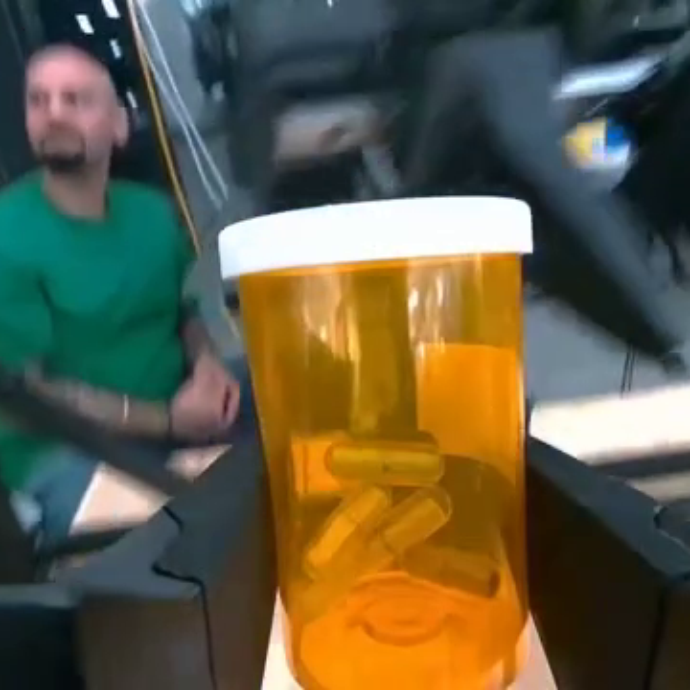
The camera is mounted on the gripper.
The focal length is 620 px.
the green shirt seen at 60,280 is the destination; in depth from the camera, the white cap seen at 439,227 goes farther
Horizontal move in the image needed to bring the white cap seen at 439,227 to the green shirt seen at 60,280: left.
